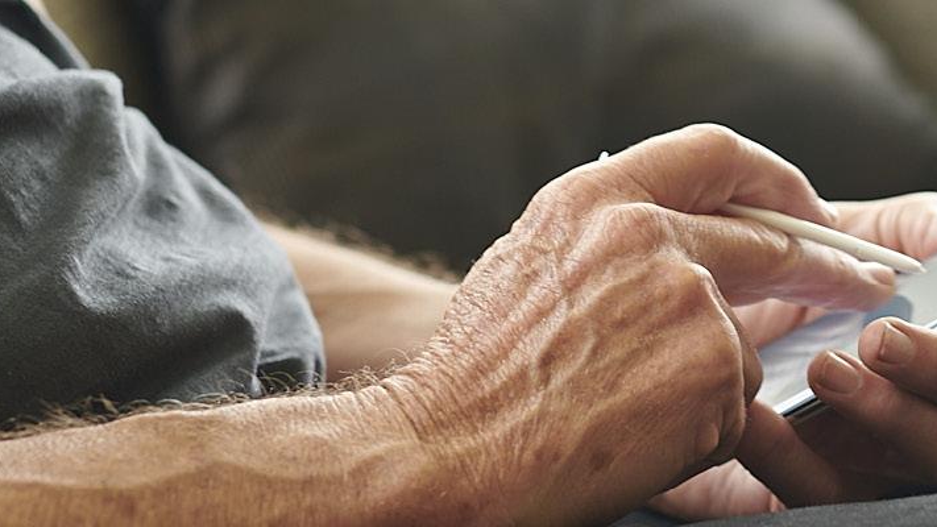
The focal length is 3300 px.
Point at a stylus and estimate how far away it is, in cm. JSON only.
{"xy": [823, 236], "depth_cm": 111.6}
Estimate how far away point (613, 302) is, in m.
1.043
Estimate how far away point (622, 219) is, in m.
1.061
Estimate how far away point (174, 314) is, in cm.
106.7
